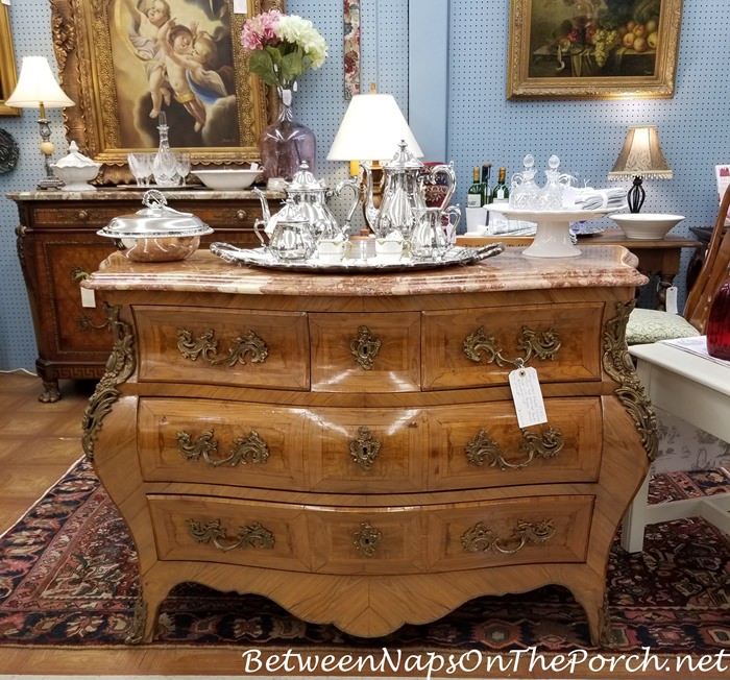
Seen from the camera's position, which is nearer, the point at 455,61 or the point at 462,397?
the point at 462,397

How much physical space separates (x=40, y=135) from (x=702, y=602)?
4529 mm

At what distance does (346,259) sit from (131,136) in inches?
117

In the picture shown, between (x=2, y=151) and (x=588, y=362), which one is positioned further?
(x=2, y=151)

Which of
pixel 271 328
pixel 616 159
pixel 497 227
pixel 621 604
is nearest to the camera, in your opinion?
pixel 271 328

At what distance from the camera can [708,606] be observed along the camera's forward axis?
88.9 inches

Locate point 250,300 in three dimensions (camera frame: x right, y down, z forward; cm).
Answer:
(-31, -10, 181)

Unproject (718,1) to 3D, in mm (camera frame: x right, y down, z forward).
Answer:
(2146, -2057, 4121)

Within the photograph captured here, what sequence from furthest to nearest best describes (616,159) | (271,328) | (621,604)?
1. (616,159)
2. (621,604)
3. (271,328)

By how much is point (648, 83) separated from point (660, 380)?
268 centimetres

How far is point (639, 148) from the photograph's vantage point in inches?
159

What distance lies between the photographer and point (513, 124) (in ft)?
14.3

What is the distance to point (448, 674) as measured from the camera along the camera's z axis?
6.56 feet

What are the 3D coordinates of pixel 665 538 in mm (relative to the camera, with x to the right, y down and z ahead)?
(1188, 784, 2676)

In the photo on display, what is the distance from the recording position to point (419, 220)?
199cm

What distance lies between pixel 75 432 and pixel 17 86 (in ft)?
7.04

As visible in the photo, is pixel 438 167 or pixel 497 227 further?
pixel 497 227

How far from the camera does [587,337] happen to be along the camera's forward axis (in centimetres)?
186

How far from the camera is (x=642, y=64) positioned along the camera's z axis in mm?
4191

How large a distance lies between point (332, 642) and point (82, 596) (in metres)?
0.93

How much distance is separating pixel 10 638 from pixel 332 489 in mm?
1199

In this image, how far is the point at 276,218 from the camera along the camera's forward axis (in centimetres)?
199

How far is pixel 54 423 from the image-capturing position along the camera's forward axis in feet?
13.0
